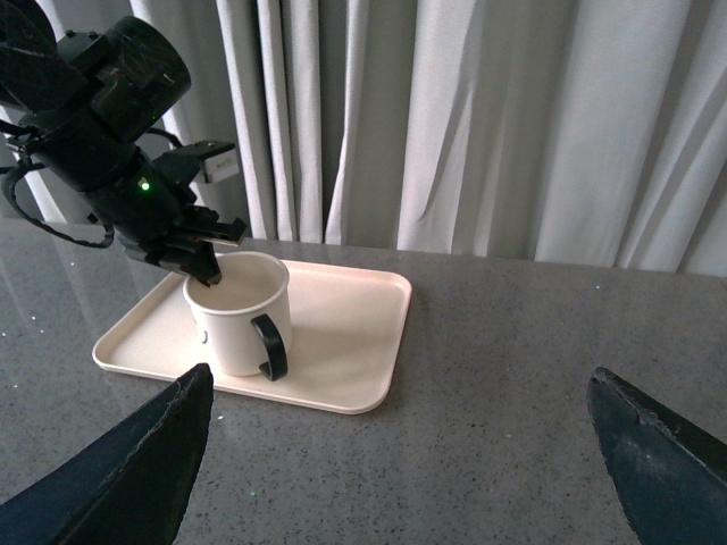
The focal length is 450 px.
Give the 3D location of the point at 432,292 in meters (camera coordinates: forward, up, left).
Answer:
(0.552, -0.018, -0.083)

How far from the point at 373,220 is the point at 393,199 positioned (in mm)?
44

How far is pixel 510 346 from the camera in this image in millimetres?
467

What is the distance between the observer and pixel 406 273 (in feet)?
1.937

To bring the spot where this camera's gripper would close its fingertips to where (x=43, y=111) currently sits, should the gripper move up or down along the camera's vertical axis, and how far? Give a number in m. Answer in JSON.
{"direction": "up", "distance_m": 0.124}

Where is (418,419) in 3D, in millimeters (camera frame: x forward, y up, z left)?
(388, -122, -47)

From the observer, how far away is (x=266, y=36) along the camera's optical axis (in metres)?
0.502

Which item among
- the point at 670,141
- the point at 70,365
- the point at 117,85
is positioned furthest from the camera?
the point at 670,141

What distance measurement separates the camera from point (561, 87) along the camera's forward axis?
49.8cm

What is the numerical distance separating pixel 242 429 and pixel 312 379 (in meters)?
0.078

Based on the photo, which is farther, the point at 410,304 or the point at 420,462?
the point at 410,304

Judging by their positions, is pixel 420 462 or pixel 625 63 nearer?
pixel 420 462

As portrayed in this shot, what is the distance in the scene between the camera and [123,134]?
300mm

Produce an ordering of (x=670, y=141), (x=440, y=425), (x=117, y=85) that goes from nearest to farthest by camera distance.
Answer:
(x=117, y=85) < (x=440, y=425) < (x=670, y=141)

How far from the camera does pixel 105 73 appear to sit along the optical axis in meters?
0.286

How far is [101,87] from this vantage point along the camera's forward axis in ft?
0.944

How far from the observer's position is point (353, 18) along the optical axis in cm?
46.7

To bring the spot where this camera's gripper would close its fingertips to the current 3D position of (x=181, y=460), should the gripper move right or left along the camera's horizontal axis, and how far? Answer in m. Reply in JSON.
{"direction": "left", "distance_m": 0.042}

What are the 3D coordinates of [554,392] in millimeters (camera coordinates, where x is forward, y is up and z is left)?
(413, -105, -175)

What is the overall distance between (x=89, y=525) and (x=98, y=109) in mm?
295

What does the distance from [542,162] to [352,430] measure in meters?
0.398

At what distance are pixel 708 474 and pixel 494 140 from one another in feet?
1.675

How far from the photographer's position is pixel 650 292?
0.548 metres

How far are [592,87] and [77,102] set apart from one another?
1.536 feet

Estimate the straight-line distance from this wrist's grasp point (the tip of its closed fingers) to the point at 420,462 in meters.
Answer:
0.282

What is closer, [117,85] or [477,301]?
[117,85]

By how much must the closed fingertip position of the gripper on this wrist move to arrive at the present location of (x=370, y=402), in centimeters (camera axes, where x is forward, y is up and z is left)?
(29.3, -8.6, 0.2)
